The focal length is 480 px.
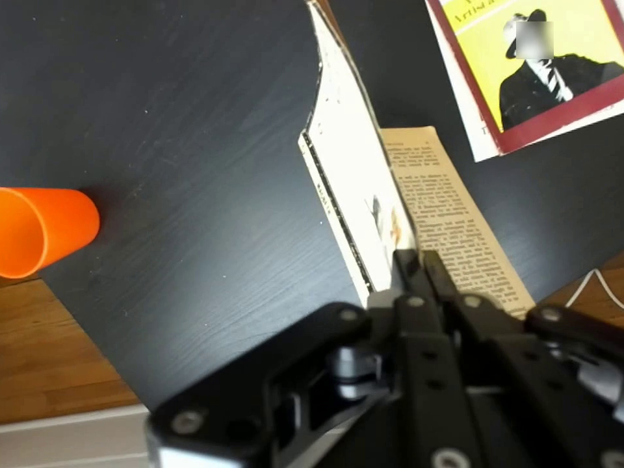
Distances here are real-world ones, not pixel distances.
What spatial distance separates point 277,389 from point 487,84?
0.34 meters

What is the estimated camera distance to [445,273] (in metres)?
0.15

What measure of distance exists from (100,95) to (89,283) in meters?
0.19

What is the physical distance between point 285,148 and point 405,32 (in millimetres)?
138

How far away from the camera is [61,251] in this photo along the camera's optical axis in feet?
1.38

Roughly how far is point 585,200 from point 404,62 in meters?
0.18

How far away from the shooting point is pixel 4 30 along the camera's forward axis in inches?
18.11

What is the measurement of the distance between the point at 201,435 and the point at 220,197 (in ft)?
1.23

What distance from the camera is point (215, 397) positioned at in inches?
3.59

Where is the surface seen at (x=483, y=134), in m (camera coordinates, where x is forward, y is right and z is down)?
(0.379, 0.138, -0.080)

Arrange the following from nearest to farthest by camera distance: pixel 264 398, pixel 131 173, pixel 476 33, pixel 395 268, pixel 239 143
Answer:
1. pixel 264 398
2. pixel 395 268
3. pixel 476 33
4. pixel 239 143
5. pixel 131 173

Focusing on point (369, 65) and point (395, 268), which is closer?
point (395, 268)

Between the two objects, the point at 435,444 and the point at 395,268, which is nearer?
the point at 435,444

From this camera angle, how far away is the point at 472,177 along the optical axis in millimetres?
391

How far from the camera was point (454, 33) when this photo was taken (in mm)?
365

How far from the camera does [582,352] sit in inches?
4.24

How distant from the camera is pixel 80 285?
1.638 ft

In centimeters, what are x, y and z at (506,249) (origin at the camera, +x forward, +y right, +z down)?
(39.7, 16.4, 1.3)

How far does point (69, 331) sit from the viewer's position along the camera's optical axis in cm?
107.9

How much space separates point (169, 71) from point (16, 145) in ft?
0.60

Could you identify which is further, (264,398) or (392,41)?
(392,41)

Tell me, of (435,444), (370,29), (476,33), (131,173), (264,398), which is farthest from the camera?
(131,173)

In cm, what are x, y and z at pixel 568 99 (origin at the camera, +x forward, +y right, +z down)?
(35.7, 19.5, -10.2)
